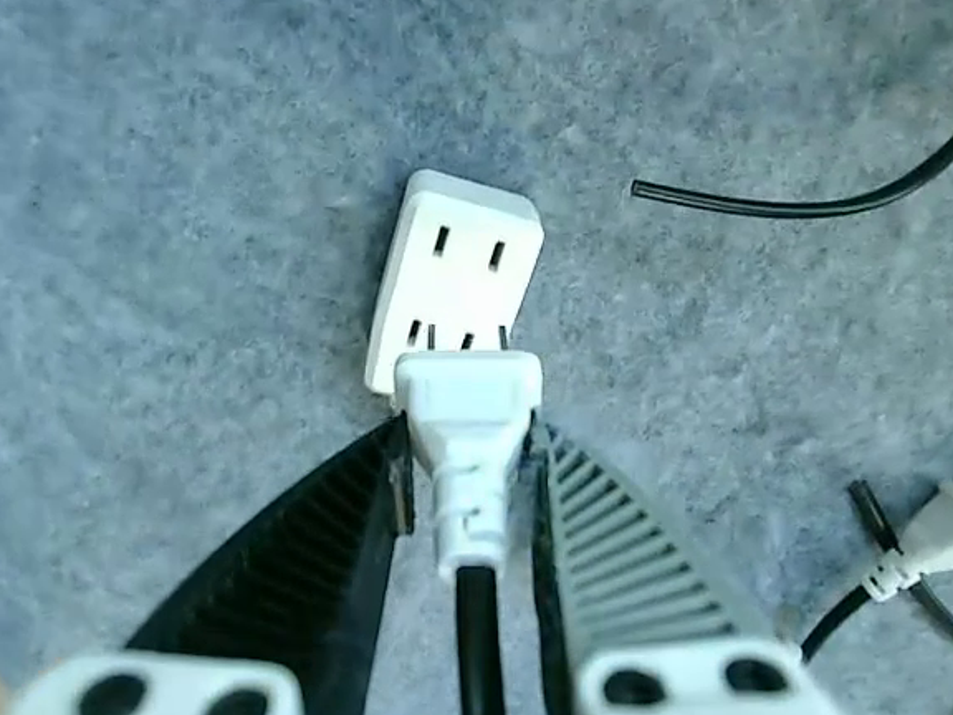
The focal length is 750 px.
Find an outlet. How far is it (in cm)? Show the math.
Pixel: (462, 249)
Endpoints: (382, 275), (516, 314)
Size in the image = sqrt((516 - 382)^2 + (314 - 275)^2) = 140 px
Actual size ≈ 3.1 cm
Depth = focal length * actual size / size in the image = 750 * 3.1 / 140 = 16.6 cm
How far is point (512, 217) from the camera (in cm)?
16.2
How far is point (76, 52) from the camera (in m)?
0.154
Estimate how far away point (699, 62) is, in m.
0.167
